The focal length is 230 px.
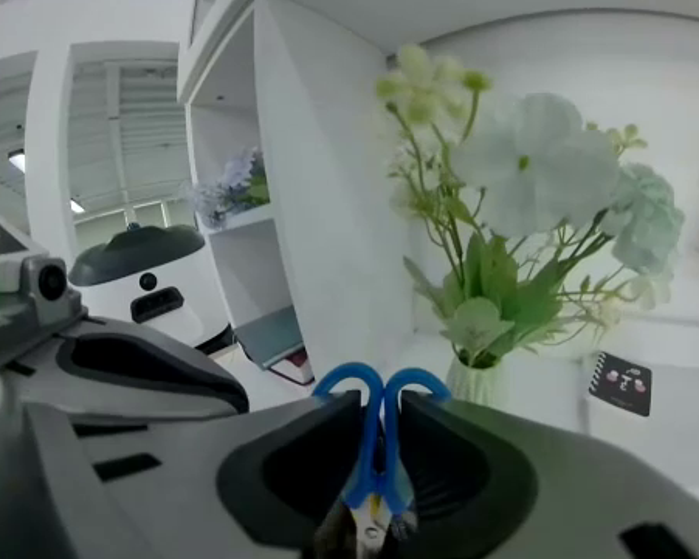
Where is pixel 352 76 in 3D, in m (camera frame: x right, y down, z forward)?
(-0.003, -0.269, 0.254)

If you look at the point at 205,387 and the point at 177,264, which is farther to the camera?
the point at 177,264

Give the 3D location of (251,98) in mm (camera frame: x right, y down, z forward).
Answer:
(-195, -341, 370)

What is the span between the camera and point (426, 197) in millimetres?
125

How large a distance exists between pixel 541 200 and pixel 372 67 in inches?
14.69

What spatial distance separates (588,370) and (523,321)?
25.3 centimetres

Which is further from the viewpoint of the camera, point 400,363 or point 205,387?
point 400,363

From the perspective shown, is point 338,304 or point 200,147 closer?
point 338,304

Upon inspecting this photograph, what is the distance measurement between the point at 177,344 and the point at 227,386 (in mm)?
52

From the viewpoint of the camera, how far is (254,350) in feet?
1.054

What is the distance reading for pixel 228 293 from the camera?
0.441 meters

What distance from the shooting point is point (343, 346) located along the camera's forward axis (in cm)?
29.4

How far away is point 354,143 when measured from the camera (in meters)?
0.273

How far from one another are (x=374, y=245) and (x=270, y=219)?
14.6 cm

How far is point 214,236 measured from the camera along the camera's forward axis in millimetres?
406

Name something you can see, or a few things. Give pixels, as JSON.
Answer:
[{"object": "small black notebook", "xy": [623, 384]}]

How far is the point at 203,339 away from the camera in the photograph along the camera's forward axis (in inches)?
29.55

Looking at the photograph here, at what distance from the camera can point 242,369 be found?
39.8cm
